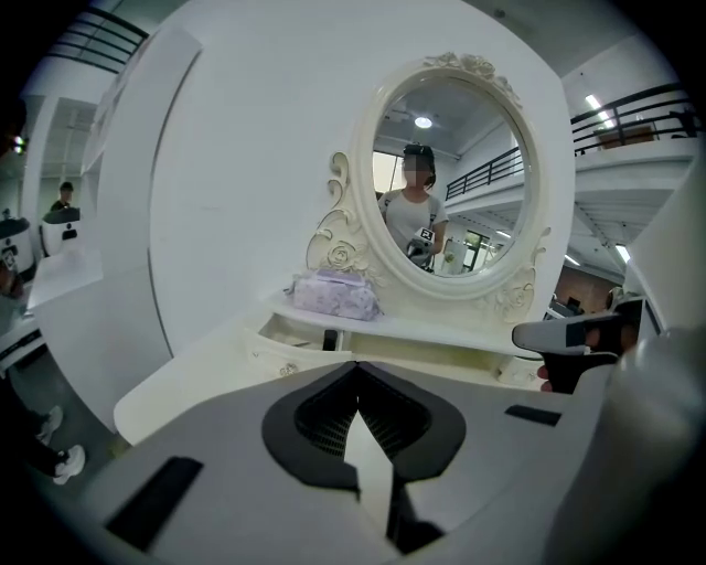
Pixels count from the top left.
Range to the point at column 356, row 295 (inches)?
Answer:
11.3
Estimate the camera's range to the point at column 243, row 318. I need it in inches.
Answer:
14.5
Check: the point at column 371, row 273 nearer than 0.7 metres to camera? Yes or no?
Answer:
Yes.
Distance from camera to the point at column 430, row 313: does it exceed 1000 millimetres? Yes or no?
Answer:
No.
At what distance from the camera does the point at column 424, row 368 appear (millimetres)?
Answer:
336
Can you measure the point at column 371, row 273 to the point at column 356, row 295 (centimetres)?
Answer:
11.4
